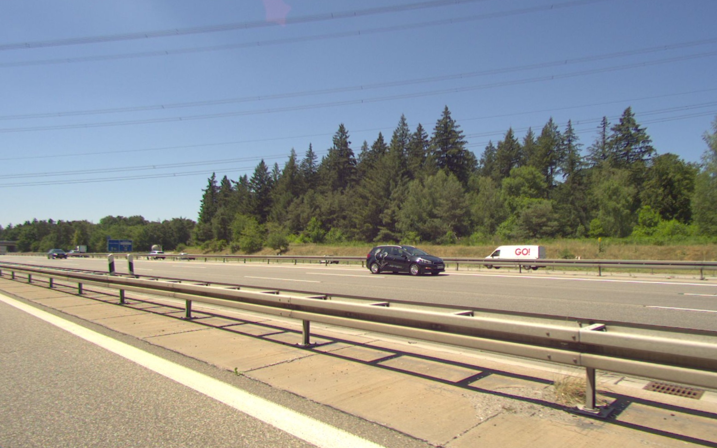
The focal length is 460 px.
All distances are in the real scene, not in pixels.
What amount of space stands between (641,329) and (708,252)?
48610 mm

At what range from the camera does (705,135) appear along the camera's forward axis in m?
55.0

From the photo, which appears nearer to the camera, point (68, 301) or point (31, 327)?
point (31, 327)

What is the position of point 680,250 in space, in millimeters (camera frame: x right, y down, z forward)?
(34193, 2729, 47359)

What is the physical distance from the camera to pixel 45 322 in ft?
31.4

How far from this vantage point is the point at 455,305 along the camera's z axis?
11.0 meters

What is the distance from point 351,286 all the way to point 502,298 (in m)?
6.38

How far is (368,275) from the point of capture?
23.8 metres

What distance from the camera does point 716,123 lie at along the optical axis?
5347 cm

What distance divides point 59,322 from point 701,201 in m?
65.0

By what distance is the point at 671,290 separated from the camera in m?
13.7

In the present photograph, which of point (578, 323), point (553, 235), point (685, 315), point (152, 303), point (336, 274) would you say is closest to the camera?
point (578, 323)

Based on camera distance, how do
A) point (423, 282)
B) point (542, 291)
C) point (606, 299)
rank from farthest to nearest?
point (423, 282) > point (542, 291) > point (606, 299)

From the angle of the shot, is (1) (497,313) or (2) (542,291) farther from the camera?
(2) (542,291)

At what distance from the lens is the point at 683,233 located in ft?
203

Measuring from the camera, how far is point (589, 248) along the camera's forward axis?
55.2 metres

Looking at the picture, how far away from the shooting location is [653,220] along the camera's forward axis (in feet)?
230

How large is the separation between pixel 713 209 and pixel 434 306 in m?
58.9

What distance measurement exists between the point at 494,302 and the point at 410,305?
2231mm

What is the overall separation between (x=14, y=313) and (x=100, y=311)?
197 cm

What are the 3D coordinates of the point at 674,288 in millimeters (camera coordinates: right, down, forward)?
(9981, 1992, 14091)

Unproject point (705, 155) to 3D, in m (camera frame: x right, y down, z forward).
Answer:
(43.39, -8.34, 56.07)

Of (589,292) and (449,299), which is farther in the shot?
(589,292)
